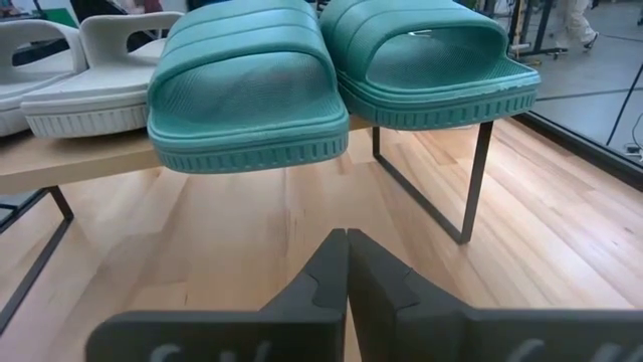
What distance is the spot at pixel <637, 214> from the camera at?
around 32.1 centimeters
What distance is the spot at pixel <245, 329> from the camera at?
around 3.5 centimeters
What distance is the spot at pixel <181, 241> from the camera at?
around 34.2 centimeters
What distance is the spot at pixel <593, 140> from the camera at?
around 41.7 centimeters
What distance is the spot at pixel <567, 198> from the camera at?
around 35.1 centimeters
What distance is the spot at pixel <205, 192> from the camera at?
around 42.1 centimeters
